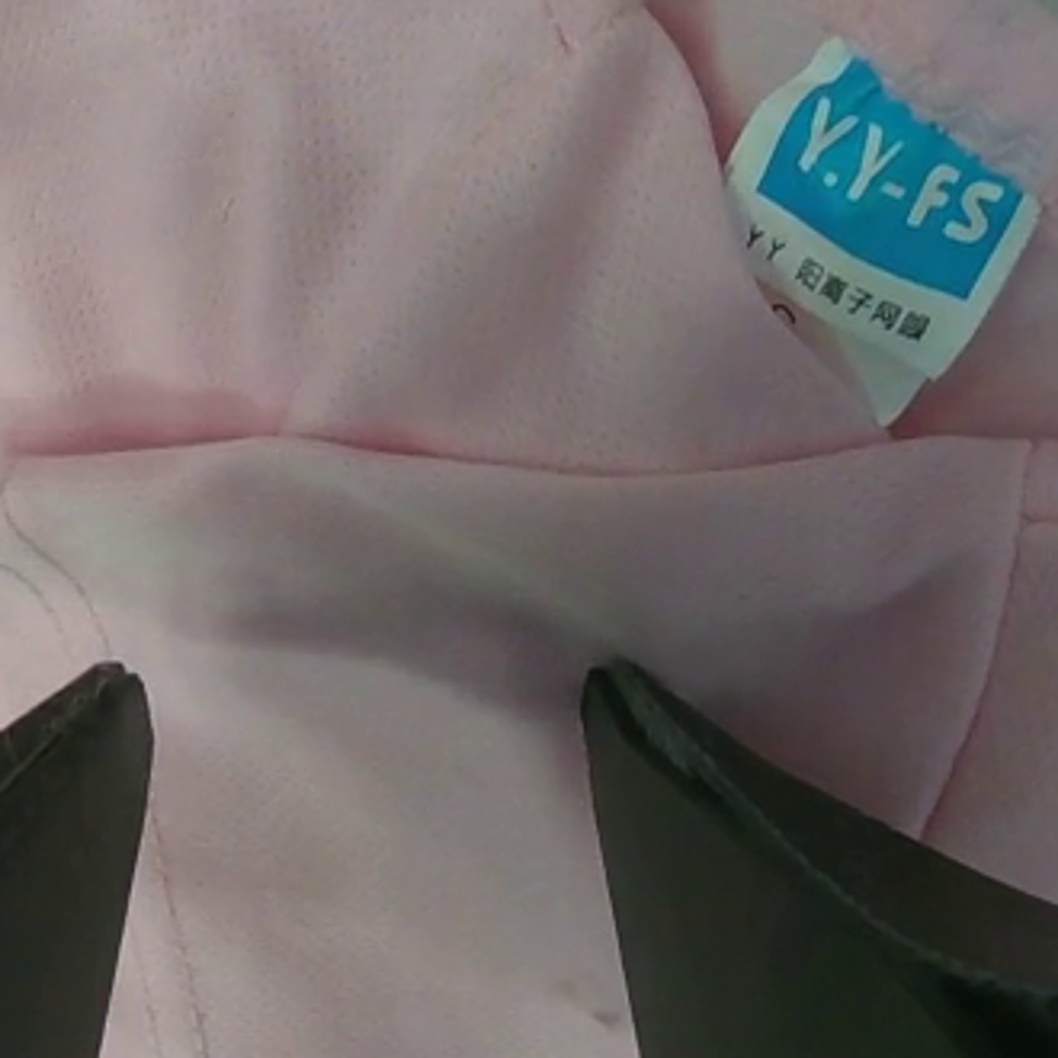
The spot occupied by the pink cloth near (254, 161) is where the blue label near (886, 216) needs to end up; what move in the camera's left/right, up/down and forward/back directions gets it there? Answer in cm.
5.8 cm left, 1.1 cm up, 2.1 cm forward
Would the robot find the blue label narrow enough for its fingers, which open to 3.8 cm? Answer yes or no.
Yes
